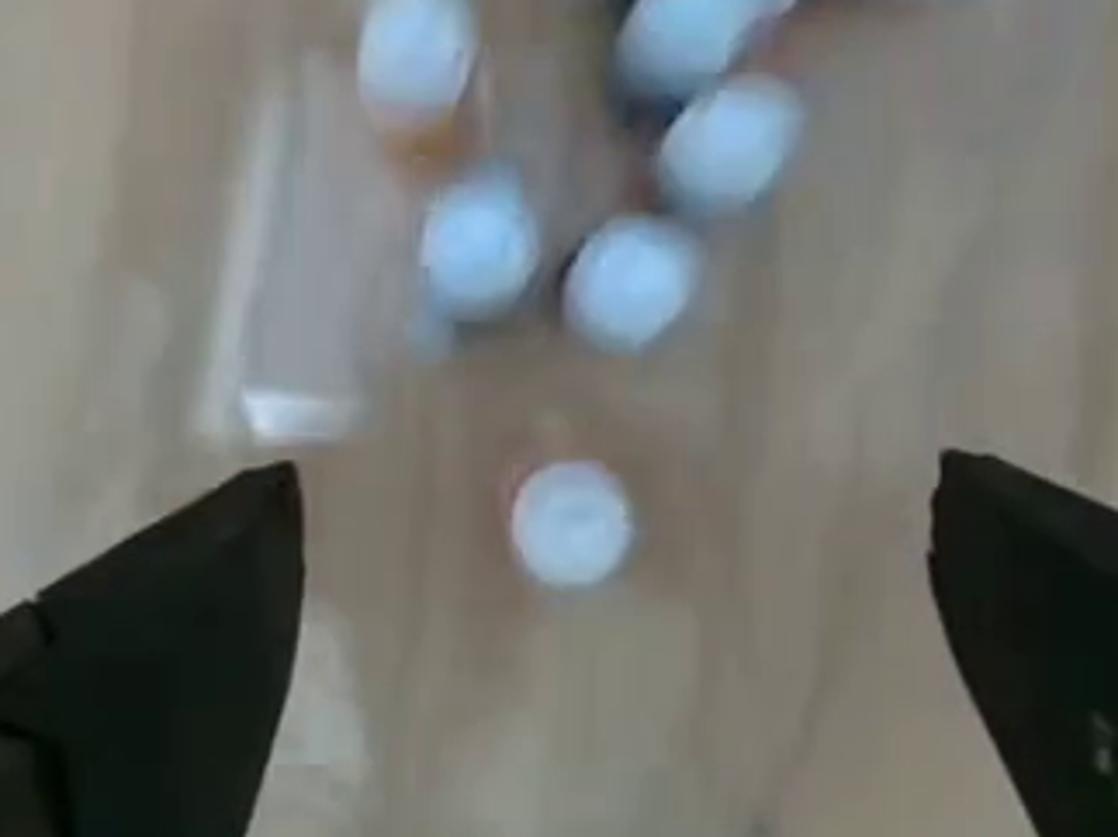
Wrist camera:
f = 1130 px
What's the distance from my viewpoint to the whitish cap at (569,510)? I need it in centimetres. About 16.4 centimetres.
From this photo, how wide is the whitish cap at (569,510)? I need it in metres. About 0.018 metres.
